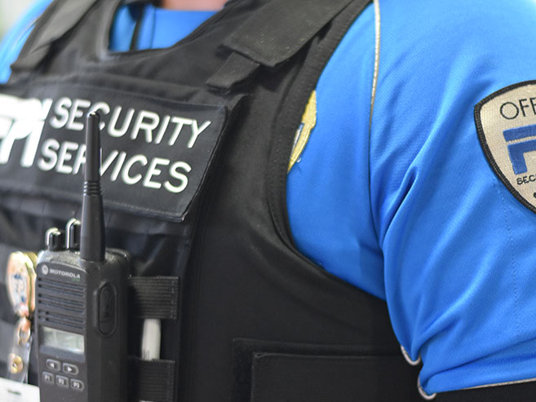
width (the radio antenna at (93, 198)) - 1 cm
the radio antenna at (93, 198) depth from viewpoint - 73 cm
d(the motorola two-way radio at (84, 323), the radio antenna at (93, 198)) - 8 cm
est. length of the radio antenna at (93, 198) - 9 cm
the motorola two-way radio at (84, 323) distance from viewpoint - 73 cm
